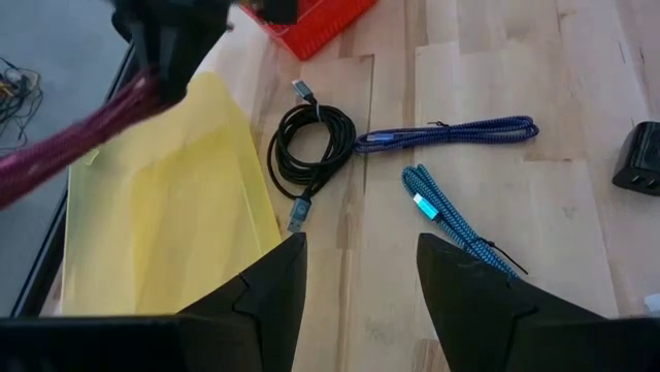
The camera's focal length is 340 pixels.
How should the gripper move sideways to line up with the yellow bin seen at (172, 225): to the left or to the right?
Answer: left
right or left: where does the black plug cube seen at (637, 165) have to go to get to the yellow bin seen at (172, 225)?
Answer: left
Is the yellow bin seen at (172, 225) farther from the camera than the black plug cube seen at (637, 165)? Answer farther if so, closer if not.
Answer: farther
